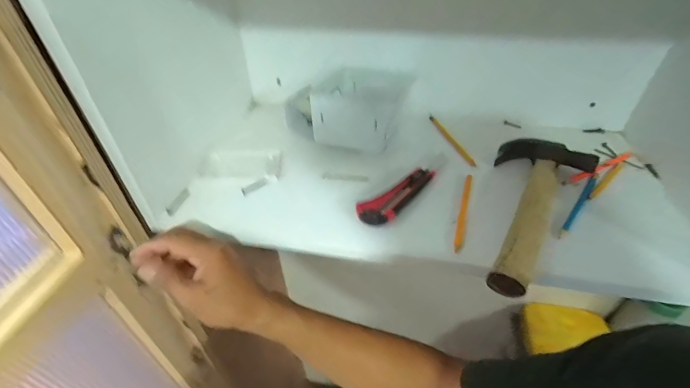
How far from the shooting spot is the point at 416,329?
107.4 centimetres

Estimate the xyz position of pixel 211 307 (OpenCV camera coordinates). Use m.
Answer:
(-0.135, 0.115, 0.352)

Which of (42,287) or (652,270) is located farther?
(652,270)

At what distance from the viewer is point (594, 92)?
523mm

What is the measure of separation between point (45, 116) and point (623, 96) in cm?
71.7

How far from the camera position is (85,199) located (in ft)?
1.193

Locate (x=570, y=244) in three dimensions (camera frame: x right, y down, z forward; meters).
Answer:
(0.256, 0.057, 0.395)

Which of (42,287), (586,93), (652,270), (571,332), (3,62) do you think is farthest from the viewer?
(571,332)

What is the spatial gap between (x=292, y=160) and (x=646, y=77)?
1.650 feet

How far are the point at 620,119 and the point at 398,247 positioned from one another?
0.449 m

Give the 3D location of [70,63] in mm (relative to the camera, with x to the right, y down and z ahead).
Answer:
(-249, -119, 315)

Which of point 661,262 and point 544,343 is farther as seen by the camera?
point 544,343

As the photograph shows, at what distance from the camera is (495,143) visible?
655 mm

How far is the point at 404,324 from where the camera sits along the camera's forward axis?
107.5 cm

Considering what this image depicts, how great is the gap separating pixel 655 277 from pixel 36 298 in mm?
625

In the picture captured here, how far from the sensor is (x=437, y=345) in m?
1.079

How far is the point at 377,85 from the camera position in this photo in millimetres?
599

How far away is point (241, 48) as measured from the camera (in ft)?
2.043

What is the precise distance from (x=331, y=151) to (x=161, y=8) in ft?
0.921

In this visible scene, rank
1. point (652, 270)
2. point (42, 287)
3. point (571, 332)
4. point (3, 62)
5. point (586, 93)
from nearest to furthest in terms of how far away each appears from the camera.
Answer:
point (3, 62) → point (42, 287) → point (652, 270) → point (586, 93) → point (571, 332)

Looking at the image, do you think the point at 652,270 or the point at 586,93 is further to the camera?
the point at 586,93

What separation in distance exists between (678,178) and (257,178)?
0.567 meters

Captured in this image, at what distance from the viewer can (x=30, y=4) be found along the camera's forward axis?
0.932 feet
